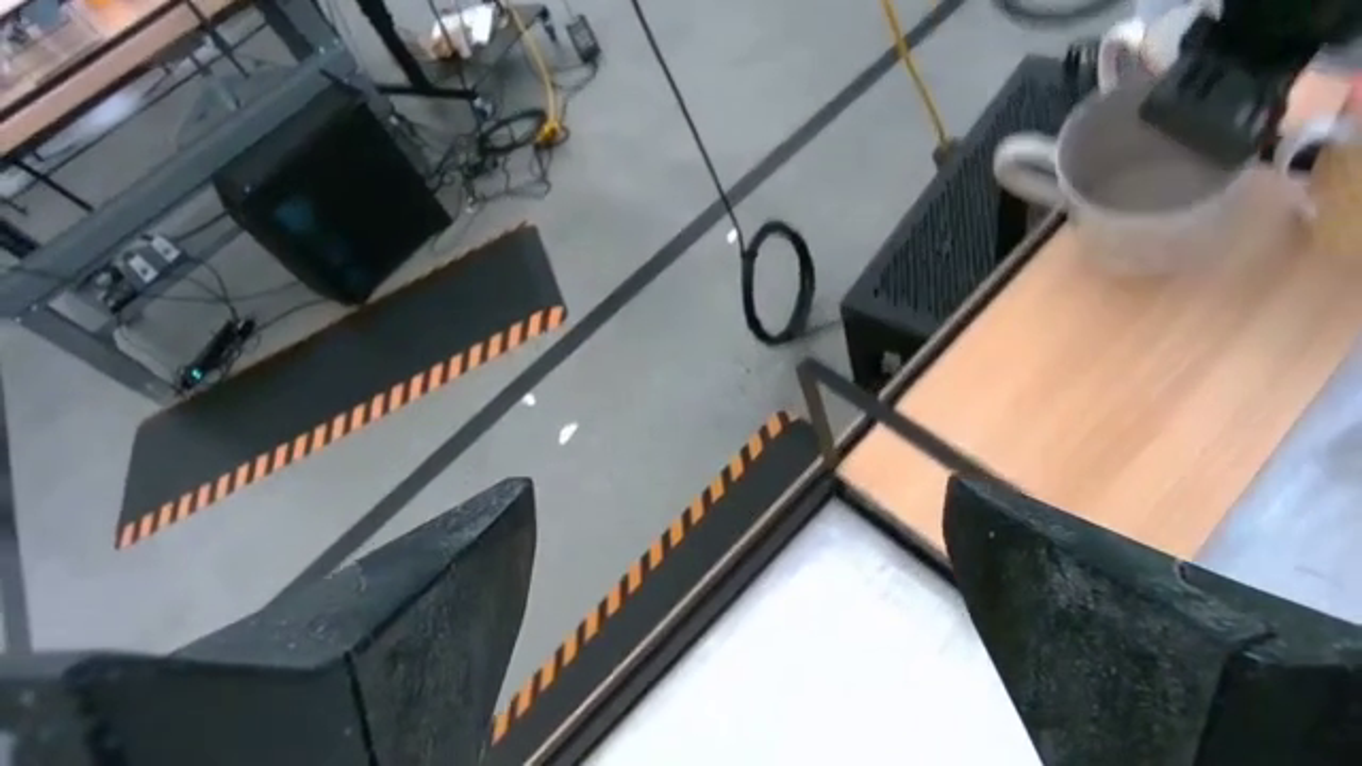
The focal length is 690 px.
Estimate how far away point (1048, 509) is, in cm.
9.1
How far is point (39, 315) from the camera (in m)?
2.008
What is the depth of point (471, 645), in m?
0.080
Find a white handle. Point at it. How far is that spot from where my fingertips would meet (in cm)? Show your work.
Where the fingertips would meet: pixel (750, 510), depth ≈ 11.0 cm
White handle: pixel (1024, 158), depth ≈ 49.4 cm
Forward = object depth − fingertip depth = 49.4 − 11.0 = 38.4 cm
Right of the fingertips ≈ 23.4 cm
Down from the fingertips ≈ -18.6 cm
Straight-line distance = √(forward² + right² + down²) = √(38.4² + 23.4² + (-18.6)²) = 48.7 cm
